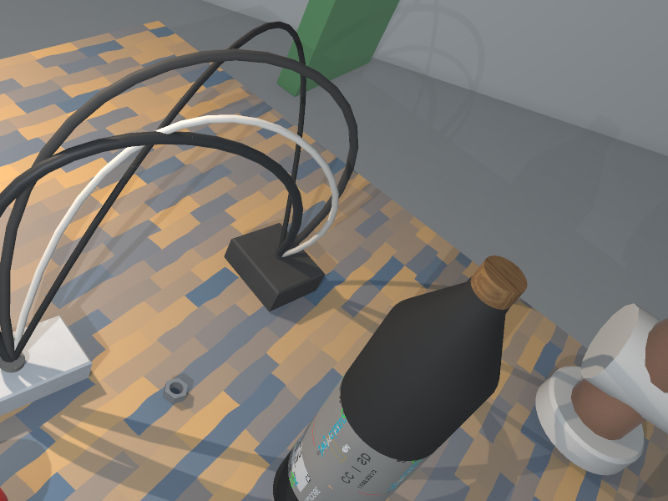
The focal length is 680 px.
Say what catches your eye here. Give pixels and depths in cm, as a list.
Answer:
- nut (179, 387): 62.5 cm
- bottle (405, 391): 43.6 cm

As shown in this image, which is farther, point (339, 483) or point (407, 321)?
point (339, 483)

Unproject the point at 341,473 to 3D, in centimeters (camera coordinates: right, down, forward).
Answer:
(0.6, 16.8, 50.8)

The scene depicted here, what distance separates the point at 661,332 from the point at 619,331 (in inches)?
2.21

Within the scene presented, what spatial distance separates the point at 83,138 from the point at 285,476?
478mm

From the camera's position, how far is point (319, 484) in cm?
52.9

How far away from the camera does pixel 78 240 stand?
2.302 feet

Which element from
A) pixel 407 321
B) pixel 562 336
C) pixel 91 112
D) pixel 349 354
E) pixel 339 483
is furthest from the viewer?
pixel 562 336

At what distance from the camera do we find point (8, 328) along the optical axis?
1.757ft

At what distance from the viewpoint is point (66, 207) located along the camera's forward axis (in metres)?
0.725

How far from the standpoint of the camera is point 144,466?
567mm

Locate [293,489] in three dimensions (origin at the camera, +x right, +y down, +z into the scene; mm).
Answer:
(-34, 198, 559)

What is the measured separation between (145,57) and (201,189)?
0.900ft

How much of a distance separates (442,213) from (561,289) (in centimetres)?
51.7

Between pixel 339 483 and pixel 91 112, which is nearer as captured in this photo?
pixel 91 112

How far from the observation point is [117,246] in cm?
71.6

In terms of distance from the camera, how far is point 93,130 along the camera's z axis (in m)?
0.824

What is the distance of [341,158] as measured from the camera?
99.12 inches
